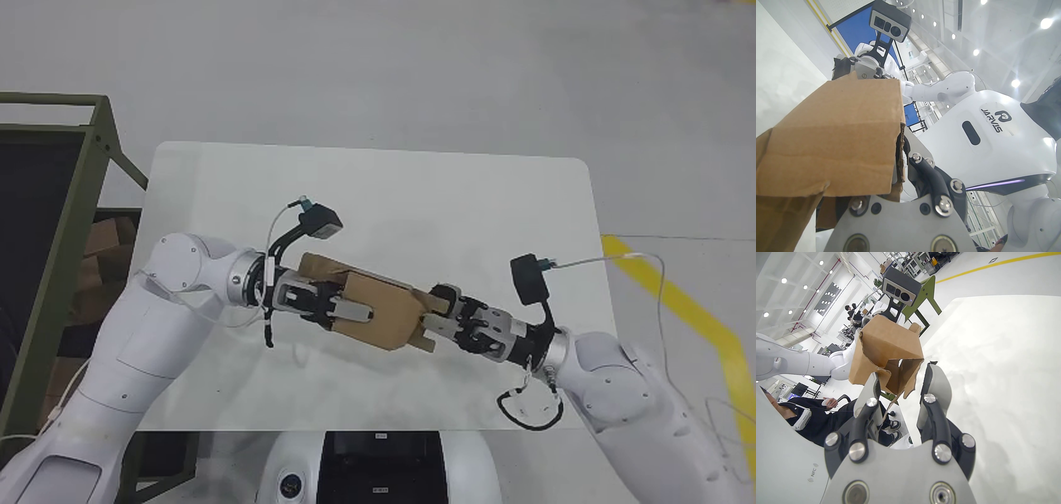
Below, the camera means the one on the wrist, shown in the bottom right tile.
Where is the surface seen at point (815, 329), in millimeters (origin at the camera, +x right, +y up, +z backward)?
(-4292, 2235, -5561)

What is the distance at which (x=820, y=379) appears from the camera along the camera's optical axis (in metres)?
4.765

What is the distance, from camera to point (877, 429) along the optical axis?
8.4 cm

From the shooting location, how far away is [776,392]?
4.125 metres

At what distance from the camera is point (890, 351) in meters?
0.138

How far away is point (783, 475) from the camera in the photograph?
0.626 feet

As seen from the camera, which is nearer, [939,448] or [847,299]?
[939,448]

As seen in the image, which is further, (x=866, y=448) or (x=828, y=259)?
(x=828, y=259)

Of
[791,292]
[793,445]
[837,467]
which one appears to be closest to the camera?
[837,467]

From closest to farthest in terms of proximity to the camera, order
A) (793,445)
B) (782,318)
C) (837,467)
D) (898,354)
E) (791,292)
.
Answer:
(837,467) < (898,354) < (793,445) < (791,292) < (782,318)

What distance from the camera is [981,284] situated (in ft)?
5.503

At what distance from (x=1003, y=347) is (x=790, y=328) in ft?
25.479

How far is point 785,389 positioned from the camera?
433.2 centimetres

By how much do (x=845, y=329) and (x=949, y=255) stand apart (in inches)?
200.76

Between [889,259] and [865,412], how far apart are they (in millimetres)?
6759

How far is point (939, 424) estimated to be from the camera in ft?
0.220

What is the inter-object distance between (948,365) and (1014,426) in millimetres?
262

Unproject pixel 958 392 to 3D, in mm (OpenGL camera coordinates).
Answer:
(173, -56, -340)

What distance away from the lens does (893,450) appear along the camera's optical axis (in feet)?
0.199

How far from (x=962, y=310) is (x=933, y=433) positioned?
2.063 ft

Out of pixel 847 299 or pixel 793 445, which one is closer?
pixel 793 445

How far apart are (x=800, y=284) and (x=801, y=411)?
6072mm

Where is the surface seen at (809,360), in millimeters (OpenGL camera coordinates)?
(-324, 49, -396)
